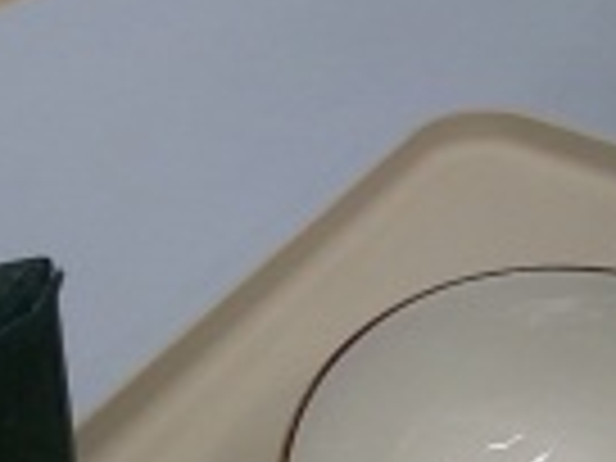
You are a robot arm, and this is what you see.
Which is closest to the camera between the point at column 518, row 301 and the point at column 246, row 378?
=> the point at column 518, row 301
Which is closest to the camera between the point at column 572, row 224 and the point at column 264, row 129?
=> the point at column 572, row 224
Which is closest to the camera between the point at column 260, row 255 and the point at column 29, row 396?
=> the point at column 29, row 396
Need depth of the point at column 224, row 337 from the camera. Give it in cm.
=> 28.7 centimetres
